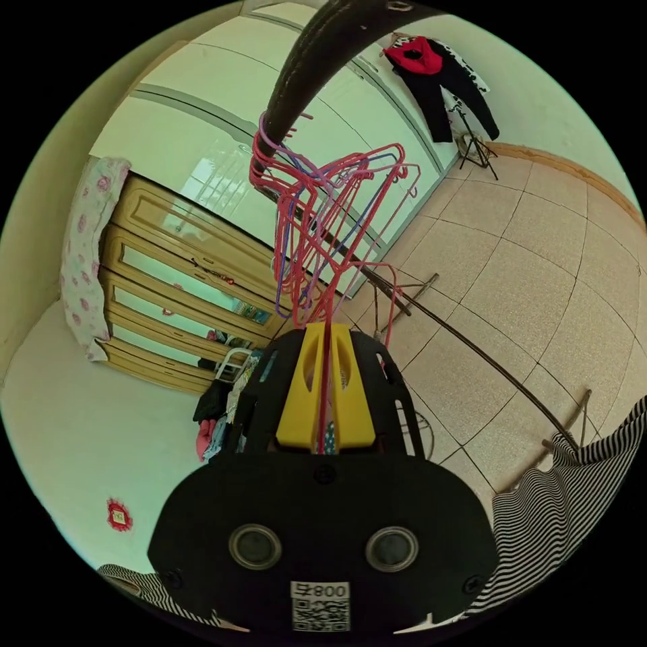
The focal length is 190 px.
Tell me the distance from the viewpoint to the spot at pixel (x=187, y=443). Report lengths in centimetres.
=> 168.7 centimetres
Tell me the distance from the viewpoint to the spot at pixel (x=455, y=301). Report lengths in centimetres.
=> 131.3 centimetres
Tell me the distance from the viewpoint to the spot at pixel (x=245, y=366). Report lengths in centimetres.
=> 211.1 centimetres
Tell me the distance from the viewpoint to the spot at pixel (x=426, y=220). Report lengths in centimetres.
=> 176.7 centimetres
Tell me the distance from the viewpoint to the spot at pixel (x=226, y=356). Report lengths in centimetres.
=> 208.2 centimetres
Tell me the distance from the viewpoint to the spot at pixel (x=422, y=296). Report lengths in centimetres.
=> 157.8 centimetres
